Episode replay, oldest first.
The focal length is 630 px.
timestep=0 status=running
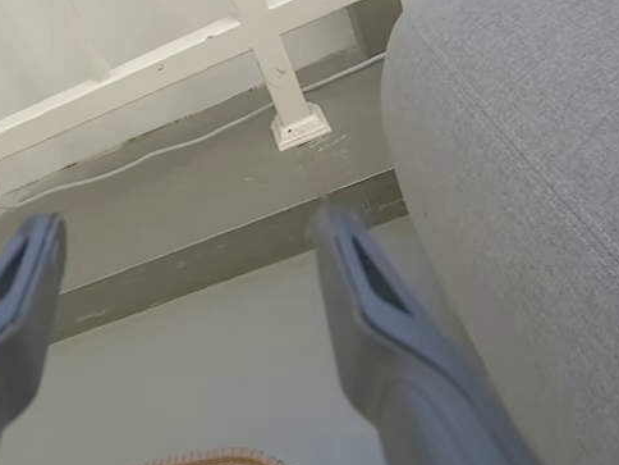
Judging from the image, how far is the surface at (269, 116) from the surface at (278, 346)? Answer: 36.0 cm
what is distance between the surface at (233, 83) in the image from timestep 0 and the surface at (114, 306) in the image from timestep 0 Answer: 43.1 cm
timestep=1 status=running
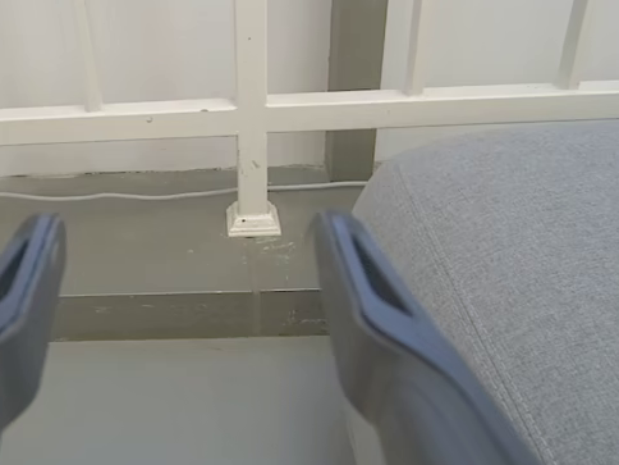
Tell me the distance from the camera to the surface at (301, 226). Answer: 88.7 cm
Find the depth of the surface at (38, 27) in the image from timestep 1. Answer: 90.9 cm
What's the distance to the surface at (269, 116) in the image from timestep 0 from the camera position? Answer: 91.5 cm
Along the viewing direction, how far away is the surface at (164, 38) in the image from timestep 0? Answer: 96.7 cm
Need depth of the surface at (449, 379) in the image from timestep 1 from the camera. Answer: 8.1 cm
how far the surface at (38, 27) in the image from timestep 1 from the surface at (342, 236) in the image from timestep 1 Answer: 96.8 cm
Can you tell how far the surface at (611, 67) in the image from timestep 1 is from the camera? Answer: 108.9 cm
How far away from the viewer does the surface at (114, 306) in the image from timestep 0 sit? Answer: 78.9 cm
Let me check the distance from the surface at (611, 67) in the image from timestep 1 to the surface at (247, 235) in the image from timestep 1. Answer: 65.4 cm
